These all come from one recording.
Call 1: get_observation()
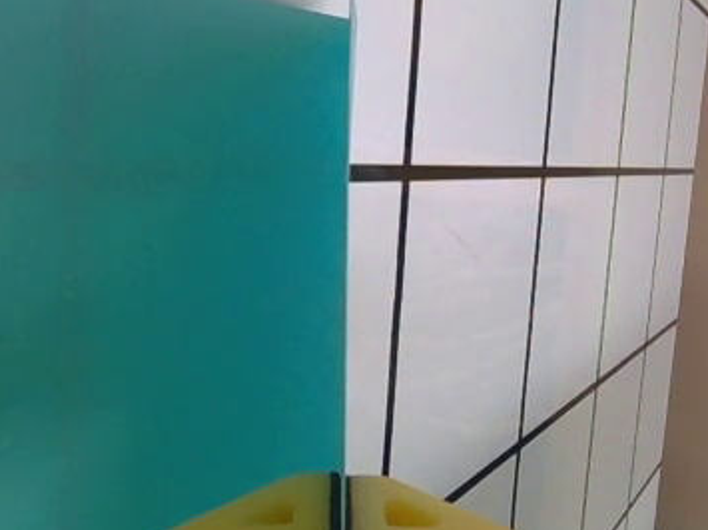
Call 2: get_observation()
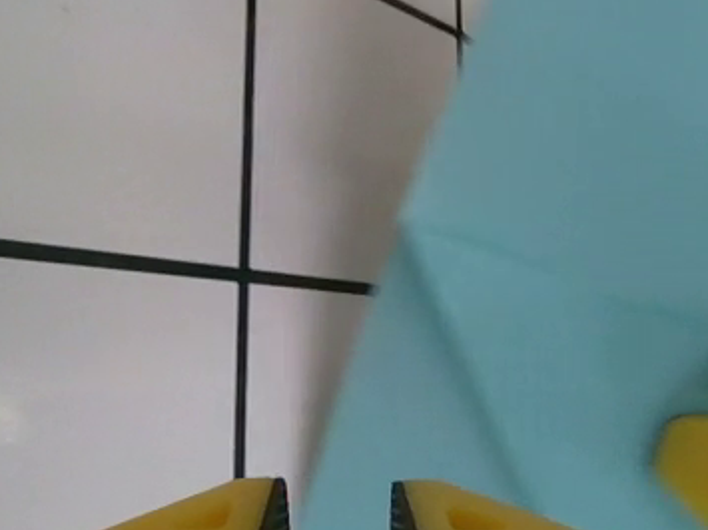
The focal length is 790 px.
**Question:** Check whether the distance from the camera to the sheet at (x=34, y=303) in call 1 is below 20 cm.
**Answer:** Yes

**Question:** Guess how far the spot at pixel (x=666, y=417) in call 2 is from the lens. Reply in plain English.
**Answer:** It's 18.5 cm away.

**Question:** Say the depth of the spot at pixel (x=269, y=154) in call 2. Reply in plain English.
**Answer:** Maybe 22.1 cm.

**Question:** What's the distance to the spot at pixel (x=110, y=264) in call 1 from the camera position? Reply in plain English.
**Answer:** 12.1 cm from the camera.

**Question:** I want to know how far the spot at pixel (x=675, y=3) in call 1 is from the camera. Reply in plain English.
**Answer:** That's 42.2 cm.

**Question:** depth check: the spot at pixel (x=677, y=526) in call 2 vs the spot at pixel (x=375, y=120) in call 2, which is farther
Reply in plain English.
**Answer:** The spot at pixel (x=375, y=120) in call 2 is deeper.

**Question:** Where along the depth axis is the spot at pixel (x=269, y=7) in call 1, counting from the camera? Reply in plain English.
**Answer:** Looks like 14.4 cm.

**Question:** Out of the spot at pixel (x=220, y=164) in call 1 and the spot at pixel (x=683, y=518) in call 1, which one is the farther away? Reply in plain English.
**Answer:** The spot at pixel (x=683, y=518) in call 1 is more distant.

